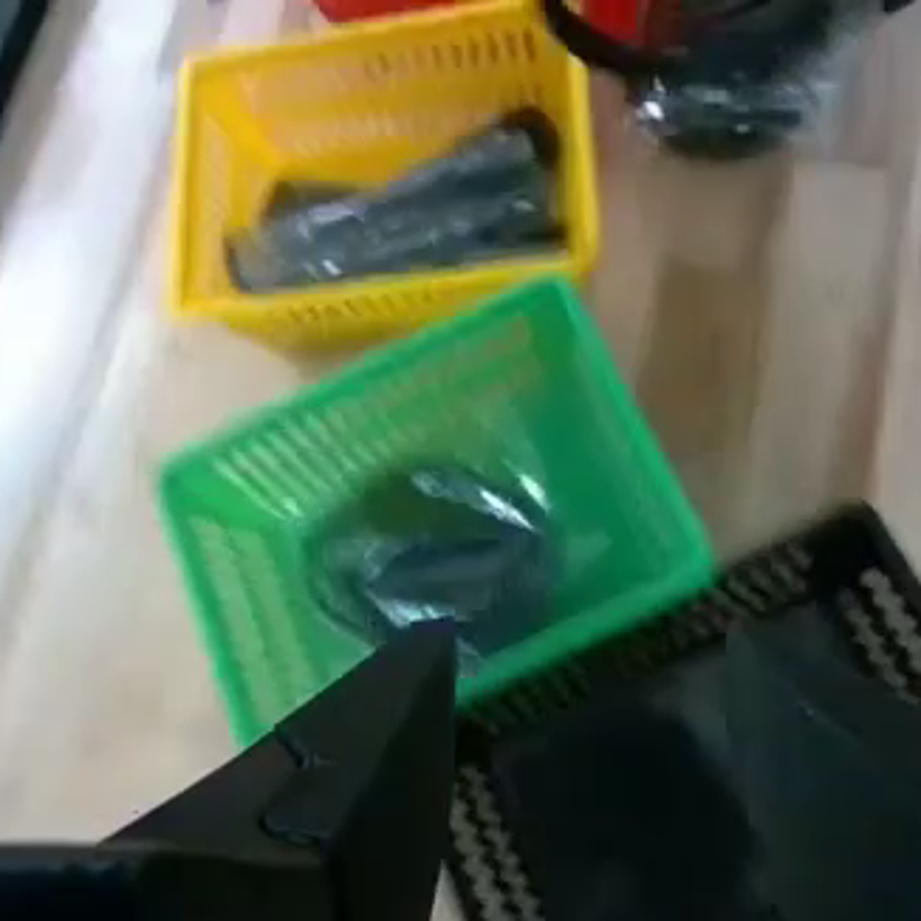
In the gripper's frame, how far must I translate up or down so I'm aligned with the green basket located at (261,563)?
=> down by 0.072 meters
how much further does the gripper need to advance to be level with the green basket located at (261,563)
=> around 0.208 meters
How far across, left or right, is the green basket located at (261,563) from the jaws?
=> left by 0.099 meters
